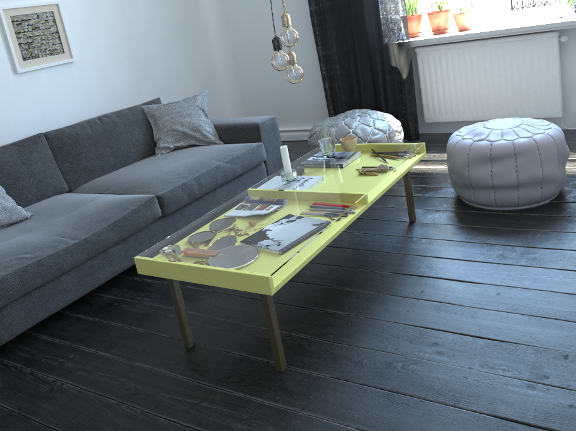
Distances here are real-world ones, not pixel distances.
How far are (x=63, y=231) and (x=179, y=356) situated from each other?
0.88 meters

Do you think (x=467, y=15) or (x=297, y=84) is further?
(x=297, y=84)

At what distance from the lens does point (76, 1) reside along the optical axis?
3696 millimetres

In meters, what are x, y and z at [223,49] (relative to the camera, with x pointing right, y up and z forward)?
(-0.59, 1.51, 4.96)

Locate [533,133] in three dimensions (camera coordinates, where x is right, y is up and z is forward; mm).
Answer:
(1221, 406, 2730)

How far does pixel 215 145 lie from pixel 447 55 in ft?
6.05

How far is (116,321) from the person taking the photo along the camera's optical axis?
2474 millimetres

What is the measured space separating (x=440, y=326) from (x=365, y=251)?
0.71 meters

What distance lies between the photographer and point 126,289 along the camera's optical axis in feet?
9.07

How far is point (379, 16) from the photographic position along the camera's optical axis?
4024 millimetres

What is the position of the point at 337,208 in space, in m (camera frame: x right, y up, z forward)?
(0.94, 0.13, 10.66)

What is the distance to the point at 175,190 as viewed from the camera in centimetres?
297

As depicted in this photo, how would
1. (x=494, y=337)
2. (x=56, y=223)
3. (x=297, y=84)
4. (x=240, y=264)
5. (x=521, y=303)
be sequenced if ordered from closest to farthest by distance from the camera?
(x=494, y=337) < (x=521, y=303) < (x=56, y=223) < (x=297, y=84) < (x=240, y=264)

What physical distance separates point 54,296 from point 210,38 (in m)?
3.05

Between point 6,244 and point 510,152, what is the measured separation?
2.35 meters

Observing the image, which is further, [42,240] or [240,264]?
[240,264]

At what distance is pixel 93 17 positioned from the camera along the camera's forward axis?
3.82 m

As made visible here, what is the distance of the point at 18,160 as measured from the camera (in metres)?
3.05

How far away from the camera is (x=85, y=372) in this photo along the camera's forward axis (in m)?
2.16

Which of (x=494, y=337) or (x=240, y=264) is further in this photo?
(x=240, y=264)

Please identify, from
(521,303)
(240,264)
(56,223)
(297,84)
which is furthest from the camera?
(240,264)

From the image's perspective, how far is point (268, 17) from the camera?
4.68 metres

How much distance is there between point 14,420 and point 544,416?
166cm
